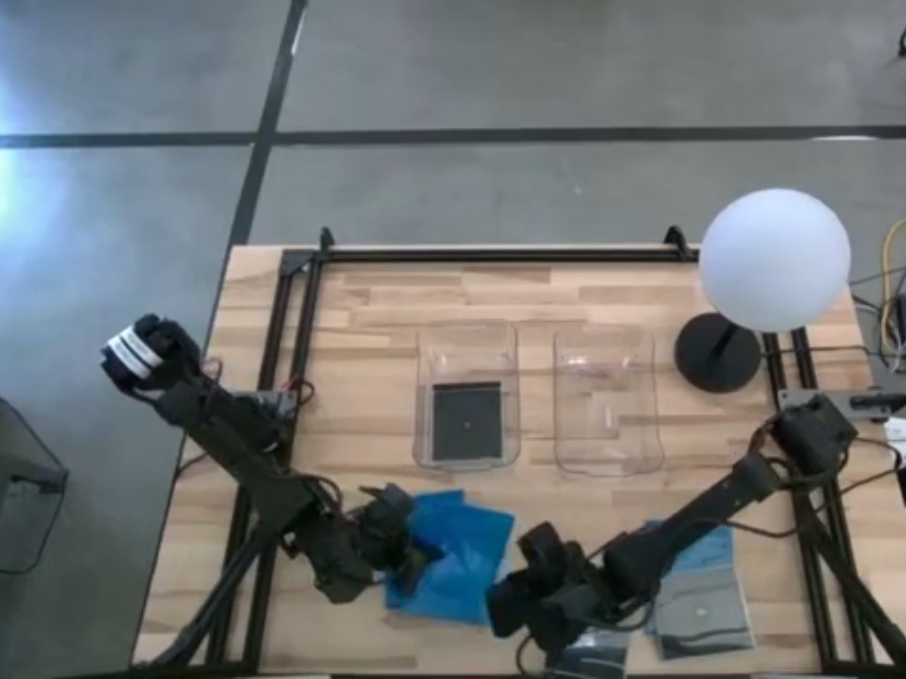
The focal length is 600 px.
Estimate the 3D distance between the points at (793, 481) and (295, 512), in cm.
57.9
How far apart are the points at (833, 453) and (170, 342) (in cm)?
75.2
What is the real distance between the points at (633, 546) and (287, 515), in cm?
41.6
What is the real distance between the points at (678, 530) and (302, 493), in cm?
45.0
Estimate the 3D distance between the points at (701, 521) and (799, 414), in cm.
16.6
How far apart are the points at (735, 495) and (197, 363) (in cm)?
62.8
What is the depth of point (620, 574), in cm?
69.9
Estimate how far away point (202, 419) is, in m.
0.668
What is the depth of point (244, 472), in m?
0.703
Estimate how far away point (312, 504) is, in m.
0.743
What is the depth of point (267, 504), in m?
0.719
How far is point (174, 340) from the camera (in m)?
0.683
